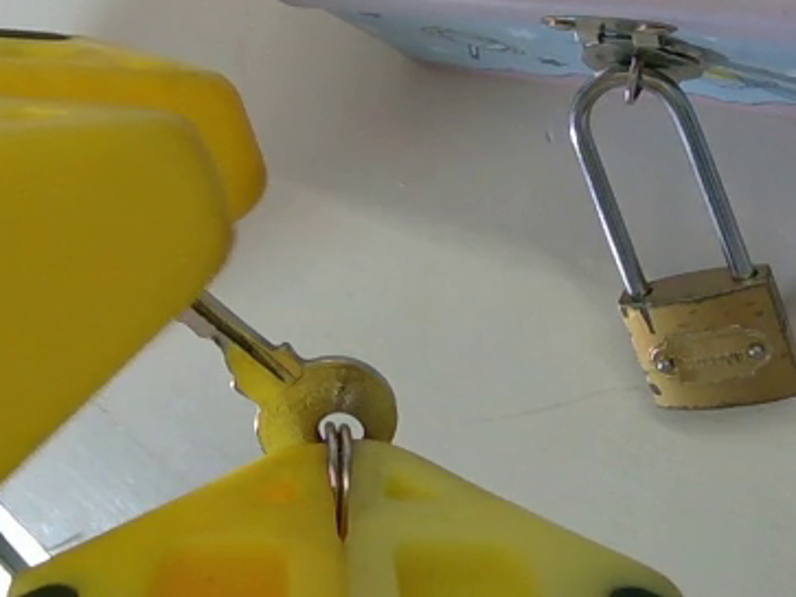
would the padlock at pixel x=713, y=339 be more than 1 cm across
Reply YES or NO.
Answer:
YES
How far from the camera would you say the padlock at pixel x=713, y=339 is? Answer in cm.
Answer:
17.1 cm
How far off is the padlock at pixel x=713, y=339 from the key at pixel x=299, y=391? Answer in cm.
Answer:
11.3 cm
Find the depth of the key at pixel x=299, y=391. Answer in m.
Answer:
0.092 m
